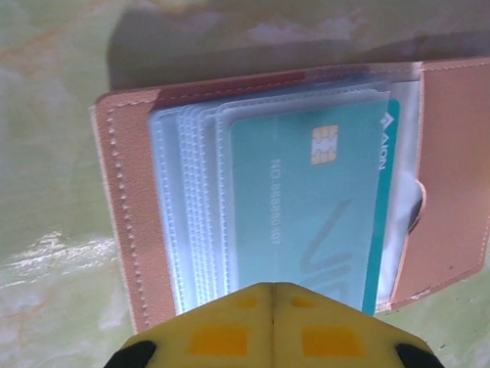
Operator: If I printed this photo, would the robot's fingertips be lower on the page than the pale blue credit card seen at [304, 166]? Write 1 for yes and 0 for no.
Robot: 1
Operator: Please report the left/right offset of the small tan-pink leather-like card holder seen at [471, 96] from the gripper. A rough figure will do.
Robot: right 3 in
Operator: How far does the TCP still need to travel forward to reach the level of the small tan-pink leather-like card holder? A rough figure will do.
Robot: 3 in
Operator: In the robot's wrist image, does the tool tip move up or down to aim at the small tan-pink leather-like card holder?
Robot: up
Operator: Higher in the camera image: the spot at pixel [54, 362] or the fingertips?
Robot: the fingertips
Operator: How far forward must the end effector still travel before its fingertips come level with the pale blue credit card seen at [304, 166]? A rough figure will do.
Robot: 1 in
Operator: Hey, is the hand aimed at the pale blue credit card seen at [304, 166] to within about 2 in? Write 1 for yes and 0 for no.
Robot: 1
